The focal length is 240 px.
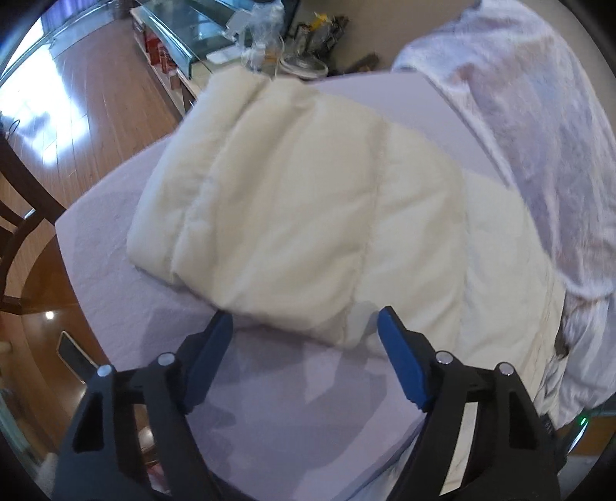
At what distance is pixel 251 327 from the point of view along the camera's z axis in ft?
0.416

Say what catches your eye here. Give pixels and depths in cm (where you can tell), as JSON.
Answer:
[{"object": "pale lilac bench", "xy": [269, 404], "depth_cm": 12.0}, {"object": "blanket", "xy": [519, 115]}, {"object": "floor", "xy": [77, 108]}, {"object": "table", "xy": [269, 385], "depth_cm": 12.2}]

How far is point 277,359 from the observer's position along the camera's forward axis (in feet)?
0.417

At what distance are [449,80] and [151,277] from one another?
43.4cm

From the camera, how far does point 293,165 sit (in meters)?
0.121

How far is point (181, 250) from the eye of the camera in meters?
0.100

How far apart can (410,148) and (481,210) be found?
89mm

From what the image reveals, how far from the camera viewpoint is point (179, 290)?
0.117 metres

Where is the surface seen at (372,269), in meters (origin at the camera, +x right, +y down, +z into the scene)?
(0.037, 0.010, 0.128)

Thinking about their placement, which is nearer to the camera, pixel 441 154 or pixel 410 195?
pixel 410 195

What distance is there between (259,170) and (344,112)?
0.247 feet

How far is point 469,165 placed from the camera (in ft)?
0.754

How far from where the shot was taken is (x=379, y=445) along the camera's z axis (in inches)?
5.21

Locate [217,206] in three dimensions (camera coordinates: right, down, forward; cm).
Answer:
(-4.2, -2.1, 10.4)

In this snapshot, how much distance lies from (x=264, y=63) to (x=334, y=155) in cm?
57.3

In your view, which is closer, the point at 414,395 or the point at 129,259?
the point at 414,395

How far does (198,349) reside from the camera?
77mm
